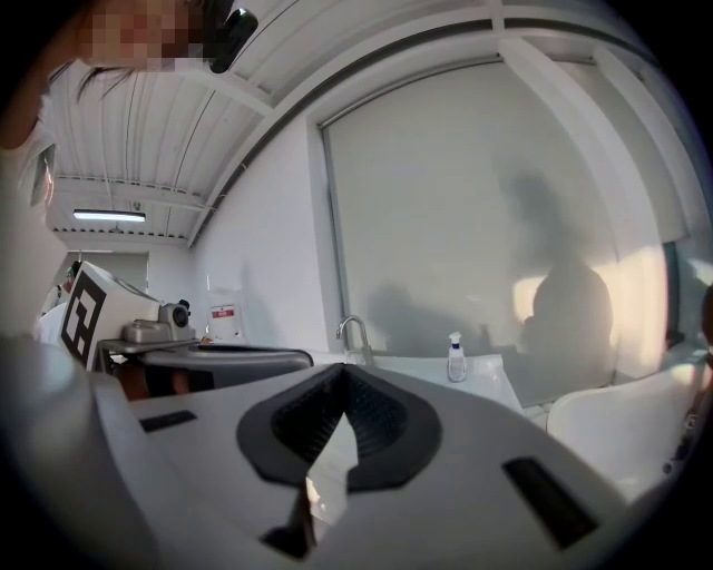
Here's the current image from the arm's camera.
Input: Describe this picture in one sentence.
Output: A fisheye view from a gripper shows a white room with a sink area by a shaded window, shadows on the shade, and a person partly visible at the upper left.
Input: So how far away from us is the point at [270, 207] in this picture (cm)?
Output: 114.1
Input: Camera distance of the faucet at [365, 351] (cm)?
Output: 61.8
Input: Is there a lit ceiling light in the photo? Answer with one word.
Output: Yes
Input: Check whether the distance from the camera to the point at [450, 350] exceeds 80 centimeters. Answer yes or no.
Output: no
Input: Distance from the faucet at [365, 351] to the point at [404, 228] (cm)?
Output: 58.3
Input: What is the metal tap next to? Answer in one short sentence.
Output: The tap is next to a white basin or counter, below the large shaded window.
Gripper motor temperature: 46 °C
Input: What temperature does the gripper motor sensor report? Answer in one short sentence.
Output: The gripper motor temperature is 46 °C.
